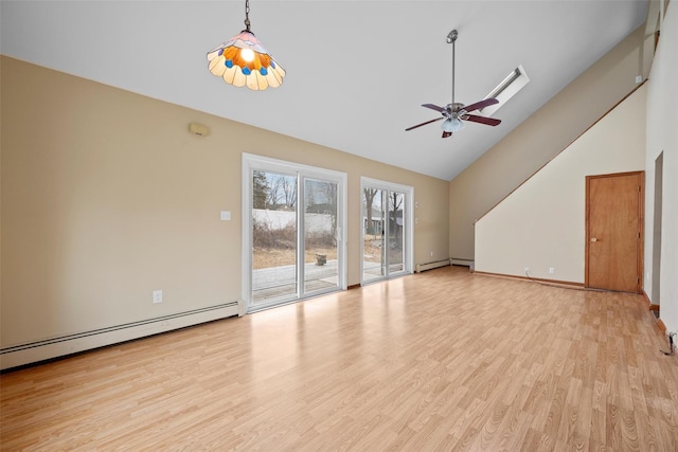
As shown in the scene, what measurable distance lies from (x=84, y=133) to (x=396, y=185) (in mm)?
5381

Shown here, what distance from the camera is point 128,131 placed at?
2.91 metres

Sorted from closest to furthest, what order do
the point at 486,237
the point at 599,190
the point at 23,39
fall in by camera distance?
the point at 23,39 < the point at 599,190 < the point at 486,237

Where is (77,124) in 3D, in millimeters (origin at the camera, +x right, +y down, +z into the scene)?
(-2491, -970, 2635)

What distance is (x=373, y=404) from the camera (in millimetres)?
1887

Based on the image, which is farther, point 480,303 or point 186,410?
point 480,303

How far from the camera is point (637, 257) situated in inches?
187

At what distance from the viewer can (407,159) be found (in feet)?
20.6

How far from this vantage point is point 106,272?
9.12 feet

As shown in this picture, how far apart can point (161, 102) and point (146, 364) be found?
108 inches

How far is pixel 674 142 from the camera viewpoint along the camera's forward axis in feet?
9.19

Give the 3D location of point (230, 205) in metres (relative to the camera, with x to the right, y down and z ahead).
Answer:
(-1.45, -0.27, 3.69)

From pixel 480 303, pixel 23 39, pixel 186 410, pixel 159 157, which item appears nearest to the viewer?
pixel 186 410

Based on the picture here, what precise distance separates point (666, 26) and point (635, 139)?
2092 mm

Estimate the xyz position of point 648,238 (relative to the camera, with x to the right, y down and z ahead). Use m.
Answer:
(4.69, 0.19, 4.18)

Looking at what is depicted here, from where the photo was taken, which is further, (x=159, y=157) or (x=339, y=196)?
(x=339, y=196)

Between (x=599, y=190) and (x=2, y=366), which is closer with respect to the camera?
(x=2, y=366)

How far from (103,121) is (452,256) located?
8287mm

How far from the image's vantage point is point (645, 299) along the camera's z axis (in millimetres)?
4359

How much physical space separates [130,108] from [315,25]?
2132mm

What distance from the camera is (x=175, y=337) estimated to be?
122 inches

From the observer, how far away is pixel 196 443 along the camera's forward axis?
1567 millimetres

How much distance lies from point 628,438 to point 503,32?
4.76 m
